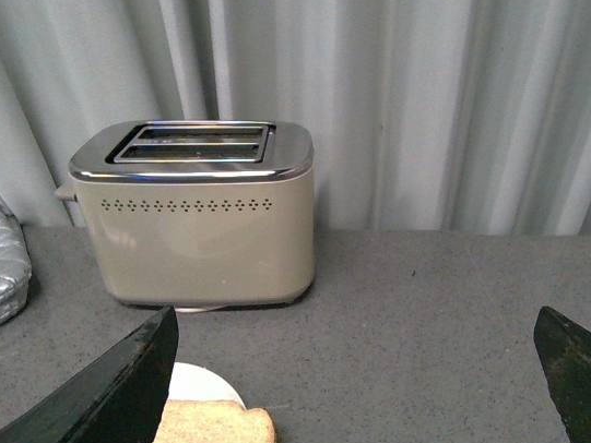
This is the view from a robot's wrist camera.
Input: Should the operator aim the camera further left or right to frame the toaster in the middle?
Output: Left.
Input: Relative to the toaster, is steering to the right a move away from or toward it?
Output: Away from.
